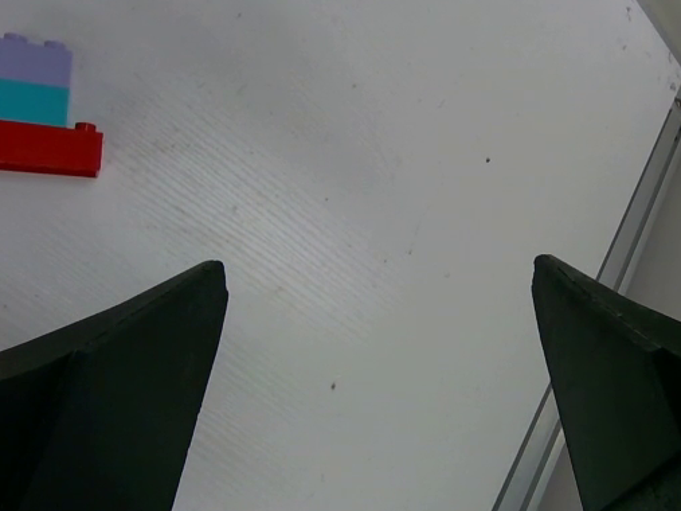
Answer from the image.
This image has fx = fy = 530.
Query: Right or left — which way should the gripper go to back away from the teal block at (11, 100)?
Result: right
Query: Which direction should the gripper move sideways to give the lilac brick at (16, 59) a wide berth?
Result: right
